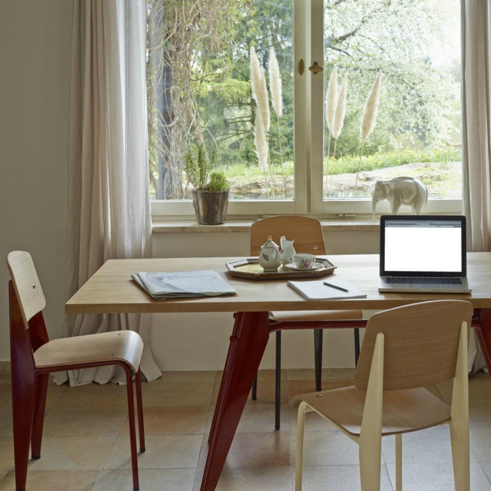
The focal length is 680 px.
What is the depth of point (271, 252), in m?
2.355
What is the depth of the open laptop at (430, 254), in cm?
228.7
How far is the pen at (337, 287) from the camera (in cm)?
218.0
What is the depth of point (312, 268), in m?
2.404
